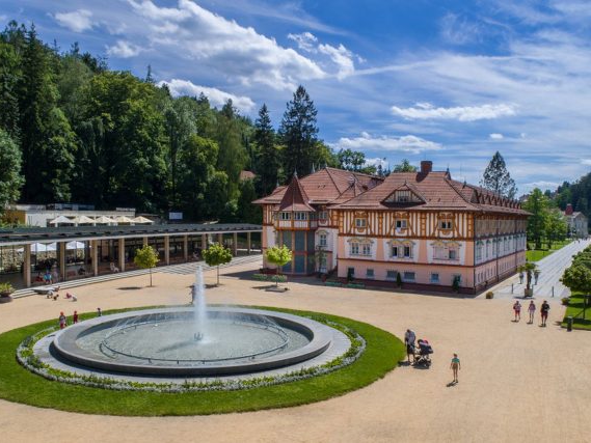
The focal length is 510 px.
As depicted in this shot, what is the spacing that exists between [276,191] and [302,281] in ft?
45.1

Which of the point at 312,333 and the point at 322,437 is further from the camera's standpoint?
the point at 312,333

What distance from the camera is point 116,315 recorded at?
28.8m

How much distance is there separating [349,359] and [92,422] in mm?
10515

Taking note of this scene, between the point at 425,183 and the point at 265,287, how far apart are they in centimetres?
1746

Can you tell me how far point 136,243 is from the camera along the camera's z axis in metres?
59.4

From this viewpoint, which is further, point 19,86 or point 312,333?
point 19,86

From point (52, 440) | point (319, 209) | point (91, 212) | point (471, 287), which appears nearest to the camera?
point (52, 440)

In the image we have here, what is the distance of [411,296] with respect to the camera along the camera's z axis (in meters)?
40.9

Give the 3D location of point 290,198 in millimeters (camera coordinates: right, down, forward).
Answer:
(-536, -2365, 53279)

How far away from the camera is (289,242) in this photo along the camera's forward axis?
52.6 meters

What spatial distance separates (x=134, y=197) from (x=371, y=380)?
66.3m

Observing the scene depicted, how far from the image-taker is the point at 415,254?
1757 inches

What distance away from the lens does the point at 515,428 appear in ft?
51.4

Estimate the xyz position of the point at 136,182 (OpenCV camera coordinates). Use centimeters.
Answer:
(-2398, -596, 7757)

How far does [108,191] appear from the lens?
79.1 m

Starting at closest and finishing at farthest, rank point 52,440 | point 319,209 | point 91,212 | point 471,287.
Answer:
point 52,440
point 471,287
point 319,209
point 91,212

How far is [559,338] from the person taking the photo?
27.1 metres

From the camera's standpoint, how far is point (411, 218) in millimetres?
44833

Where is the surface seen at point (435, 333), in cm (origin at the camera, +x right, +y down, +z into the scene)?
(757, 606, 2784)

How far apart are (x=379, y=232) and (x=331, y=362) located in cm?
2635

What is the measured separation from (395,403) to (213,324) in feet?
44.5

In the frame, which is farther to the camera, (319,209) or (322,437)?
(319,209)
